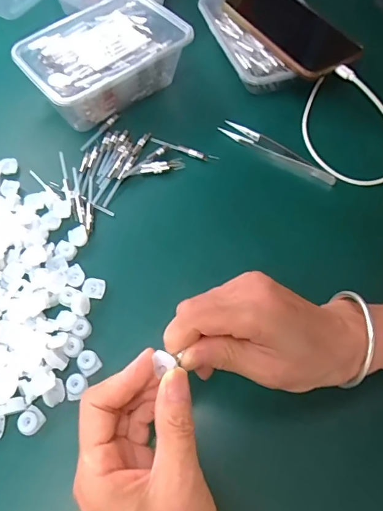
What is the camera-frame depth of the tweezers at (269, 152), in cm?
41.8
